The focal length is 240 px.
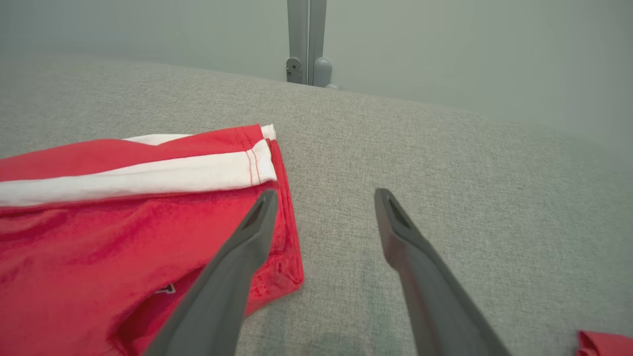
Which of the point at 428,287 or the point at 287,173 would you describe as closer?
the point at 428,287

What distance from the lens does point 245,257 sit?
75 millimetres

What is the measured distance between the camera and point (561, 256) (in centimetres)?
16.3

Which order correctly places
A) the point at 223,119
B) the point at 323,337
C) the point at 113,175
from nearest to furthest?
the point at 323,337 → the point at 113,175 → the point at 223,119

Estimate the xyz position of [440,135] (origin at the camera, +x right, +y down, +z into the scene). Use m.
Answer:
(0.118, -0.039, 0.226)

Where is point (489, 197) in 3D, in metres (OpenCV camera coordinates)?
(0.138, 0.016, 0.187)

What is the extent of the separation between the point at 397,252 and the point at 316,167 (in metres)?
0.12

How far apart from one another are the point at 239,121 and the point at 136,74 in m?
0.14

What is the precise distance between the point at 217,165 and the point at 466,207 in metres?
0.19

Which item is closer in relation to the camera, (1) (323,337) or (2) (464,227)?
(1) (323,337)

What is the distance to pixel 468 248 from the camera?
0.16 meters

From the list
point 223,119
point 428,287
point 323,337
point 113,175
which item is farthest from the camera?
point 223,119

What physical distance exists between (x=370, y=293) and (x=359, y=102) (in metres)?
0.18

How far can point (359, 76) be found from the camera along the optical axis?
1.682 ft

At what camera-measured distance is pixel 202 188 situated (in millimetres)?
161

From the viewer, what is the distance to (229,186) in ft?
0.54

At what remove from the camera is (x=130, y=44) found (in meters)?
0.54

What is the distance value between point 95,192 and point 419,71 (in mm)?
520

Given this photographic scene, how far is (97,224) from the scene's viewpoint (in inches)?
5.76

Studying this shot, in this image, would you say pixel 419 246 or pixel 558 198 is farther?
pixel 558 198

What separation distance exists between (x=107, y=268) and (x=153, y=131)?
113 millimetres

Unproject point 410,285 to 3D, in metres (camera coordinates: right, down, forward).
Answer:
(0.030, 0.034, 0.074)

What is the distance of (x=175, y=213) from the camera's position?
15.5 cm
